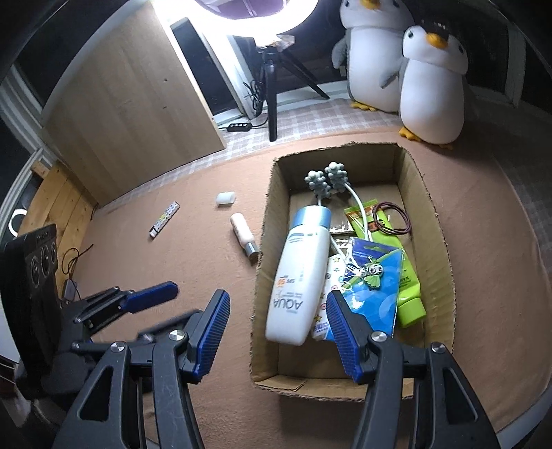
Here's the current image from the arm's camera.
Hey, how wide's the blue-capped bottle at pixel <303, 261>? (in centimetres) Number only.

4

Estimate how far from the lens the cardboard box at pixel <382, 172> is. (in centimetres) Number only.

25

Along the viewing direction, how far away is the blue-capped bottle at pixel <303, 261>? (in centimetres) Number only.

19

